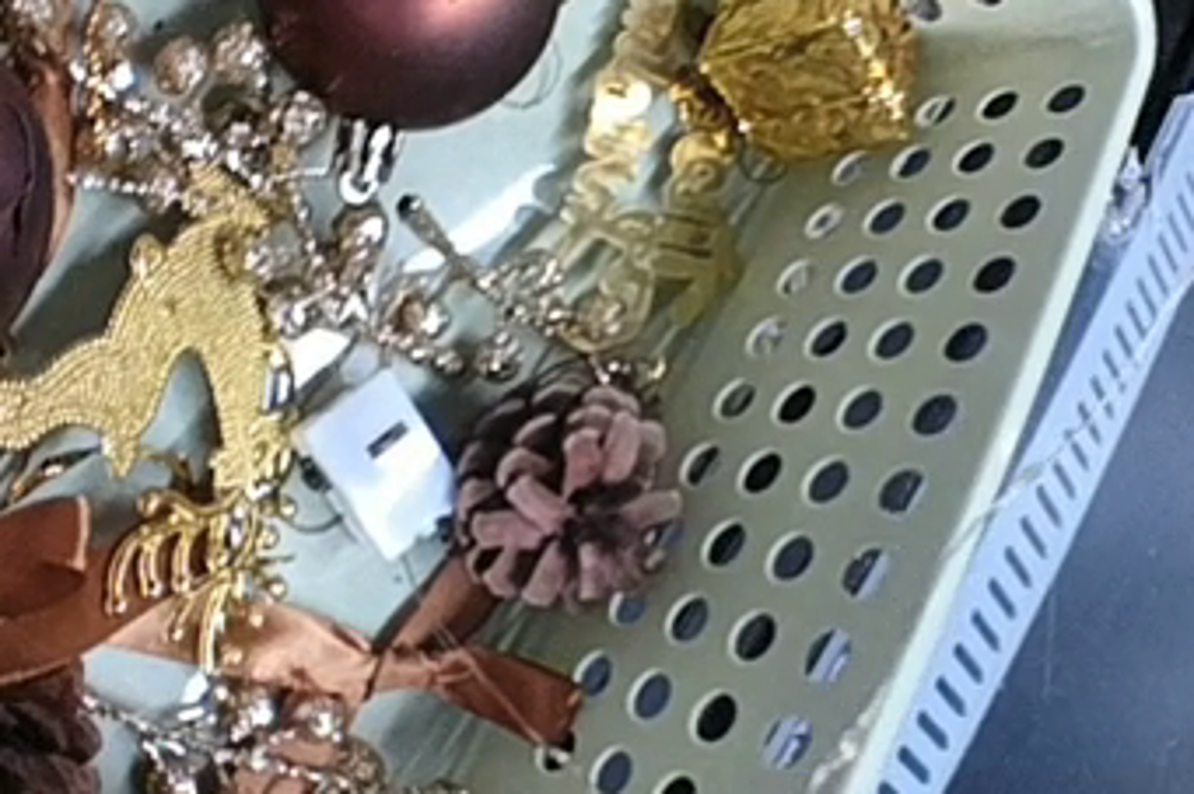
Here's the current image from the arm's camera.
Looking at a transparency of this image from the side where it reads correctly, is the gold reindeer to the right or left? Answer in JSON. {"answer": "left"}
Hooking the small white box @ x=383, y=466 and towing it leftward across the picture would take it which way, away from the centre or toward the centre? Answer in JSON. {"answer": "away from the centre"}
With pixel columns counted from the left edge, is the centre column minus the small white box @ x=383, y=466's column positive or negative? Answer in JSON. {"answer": "positive"}
